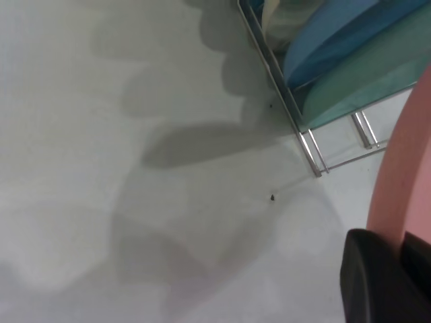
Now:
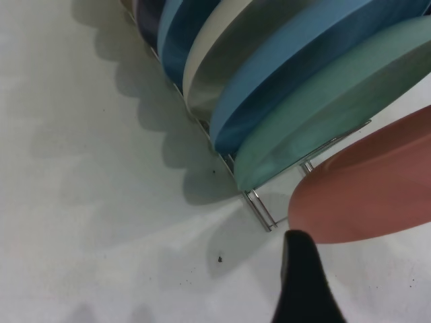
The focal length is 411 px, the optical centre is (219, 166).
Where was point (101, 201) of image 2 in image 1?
[161, 117]
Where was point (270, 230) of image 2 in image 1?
[320, 175]
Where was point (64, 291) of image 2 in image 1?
[123, 207]
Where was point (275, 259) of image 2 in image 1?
[322, 205]
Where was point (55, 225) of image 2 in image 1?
[115, 134]
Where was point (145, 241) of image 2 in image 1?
[203, 167]
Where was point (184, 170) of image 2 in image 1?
[243, 99]
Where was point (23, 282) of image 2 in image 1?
[80, 190]
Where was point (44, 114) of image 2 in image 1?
[104, 9]
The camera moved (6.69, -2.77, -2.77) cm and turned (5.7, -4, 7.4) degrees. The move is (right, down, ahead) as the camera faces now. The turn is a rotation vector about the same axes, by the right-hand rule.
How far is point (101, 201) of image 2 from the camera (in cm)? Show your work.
In image 1: (161, 117)
Lens distortion: small
Without the rotation = (161, 117) rotated by (-5.7, 4, -7.4) degrees = (187, 164)
Shift in x = 187 - 101 = 86 px
Pixels from centre = 187 - 219 = -32 px
Depth = (focal length · move right - pixels from centre · move ahead) / shift = (411 · 6.69 - (-32) · (-2.77)) / 86 = (2749.59 - 88.64) / 86 = 2660.95 / 86 = 30.9 cm
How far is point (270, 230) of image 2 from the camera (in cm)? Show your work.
In image 1: (320, 175)
Lens distortion: small
Without the rotation = (320, 175) rotated by (-5.7, 4, -7.4) degrees = (355, 201)
Shift in x = 355 - 270 = 85 px
Pixels from centre = 355 - 219 = 136 px
Depth = (focal length · move right - pixels from centre · move ahead) / shift = (411 · 6.69 - 136 · (-2.77)) / 85 = (2749.59 - (-376.72)) / 85 = 3126.31 / 85 = 36.8 cm
